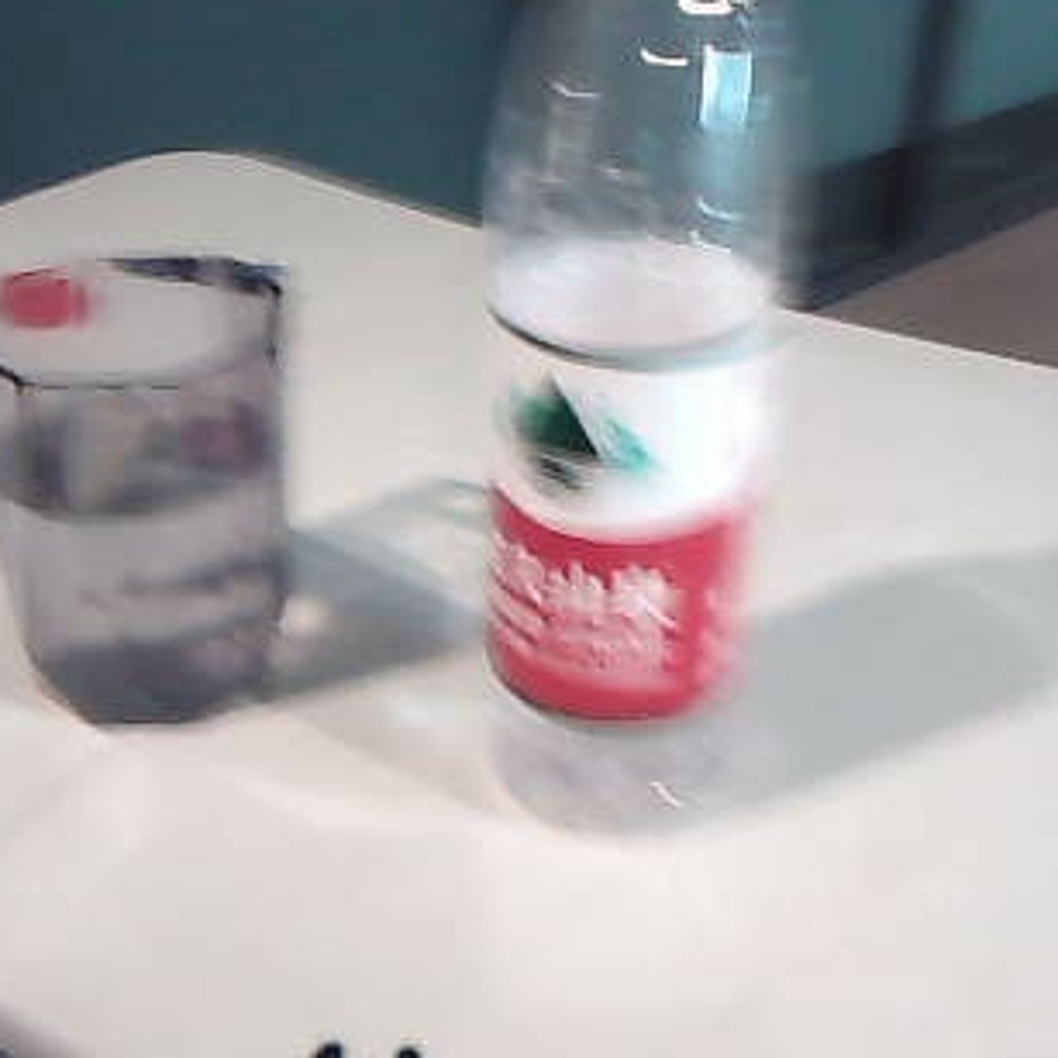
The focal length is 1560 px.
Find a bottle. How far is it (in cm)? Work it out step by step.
Location: (635, 211)
Edge pixels: (491, 246), (794, 246)
Span in pixels = 794 - 491 = 303 px
True span ≈ 6.1 cm
Distance = focal length × true span / span in pixels = 1560 × 6.1 / 303 = 31.4 cm
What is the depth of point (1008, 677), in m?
0.431
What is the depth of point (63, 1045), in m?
0.316
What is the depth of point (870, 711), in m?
0.415
